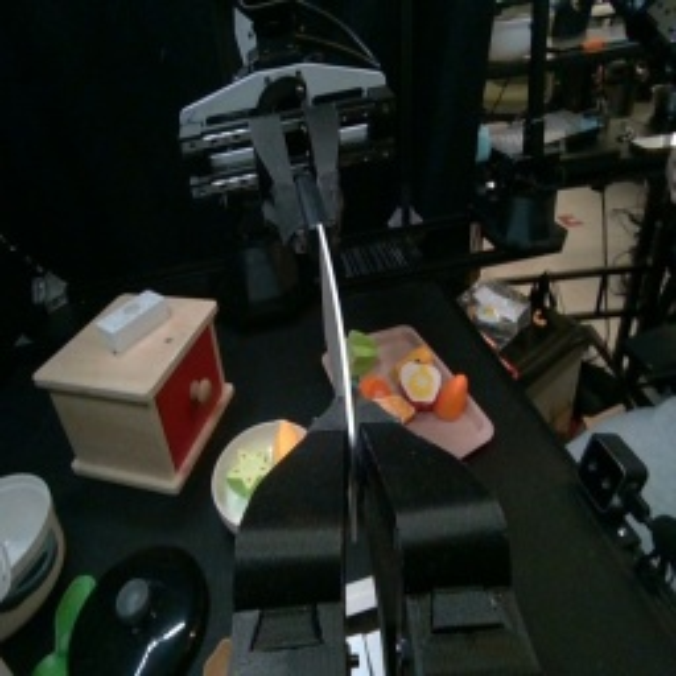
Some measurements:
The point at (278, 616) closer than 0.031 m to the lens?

no

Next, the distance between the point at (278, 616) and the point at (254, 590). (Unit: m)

about 0.005 m

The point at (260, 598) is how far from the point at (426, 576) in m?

about 0.028 m

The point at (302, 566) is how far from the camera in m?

about 0.070 m

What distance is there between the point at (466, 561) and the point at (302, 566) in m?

about 0.028 m

